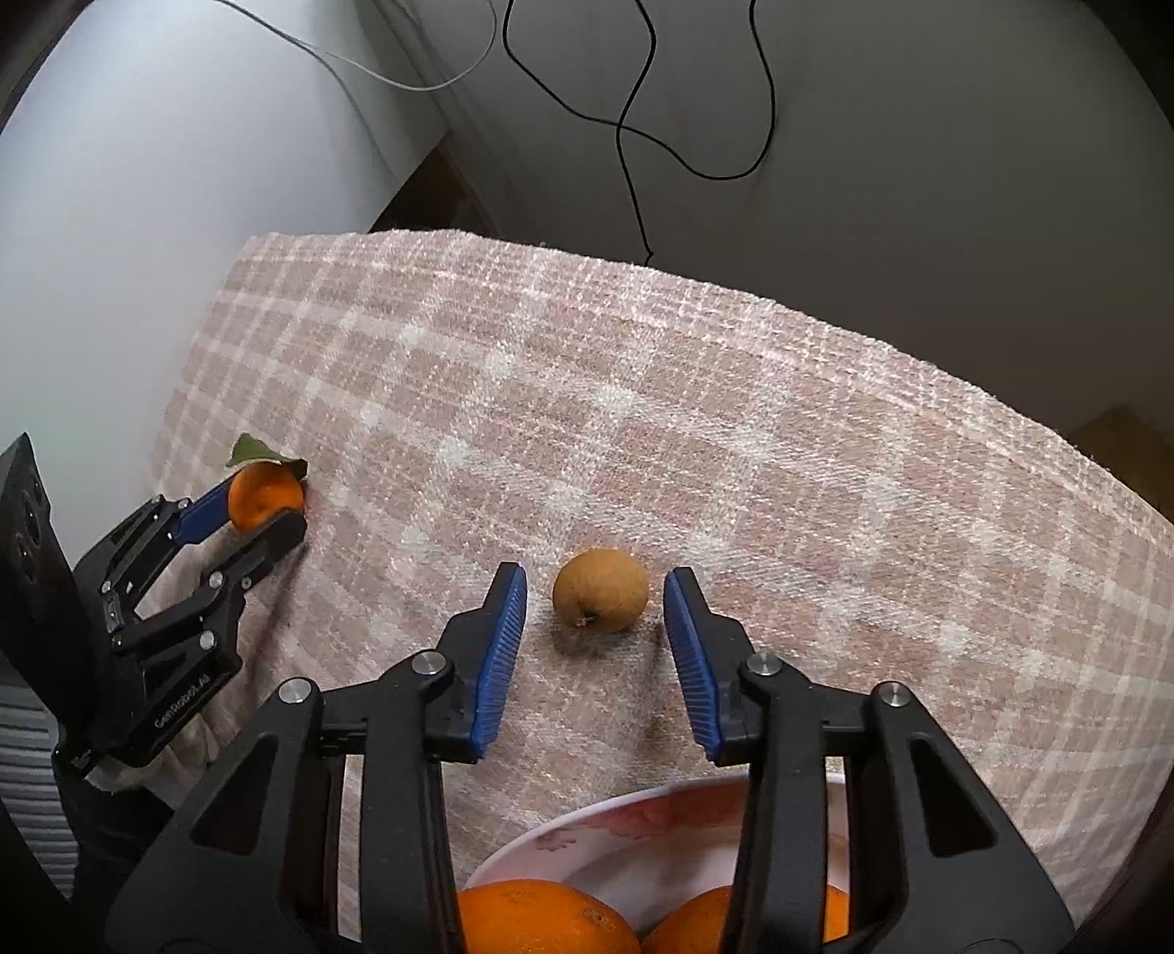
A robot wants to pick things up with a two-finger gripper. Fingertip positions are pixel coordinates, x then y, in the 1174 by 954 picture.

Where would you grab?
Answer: [[594, 517], [620, 664]]

